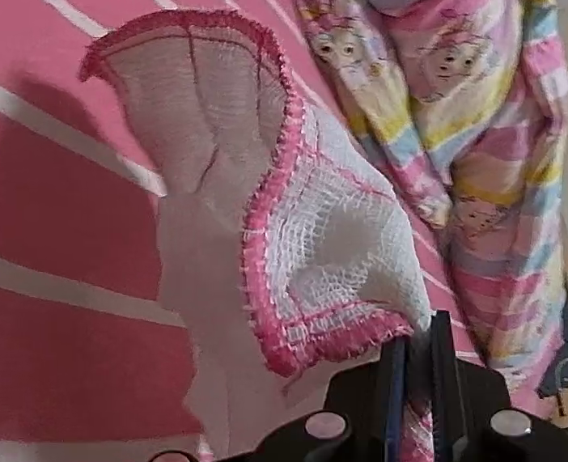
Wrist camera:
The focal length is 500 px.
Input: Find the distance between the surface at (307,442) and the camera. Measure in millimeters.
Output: about 72 mm
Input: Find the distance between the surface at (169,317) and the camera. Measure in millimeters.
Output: about 254 mm
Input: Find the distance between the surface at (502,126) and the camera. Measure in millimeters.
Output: about 746 mm
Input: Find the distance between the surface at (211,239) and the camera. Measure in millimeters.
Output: about 148 mm
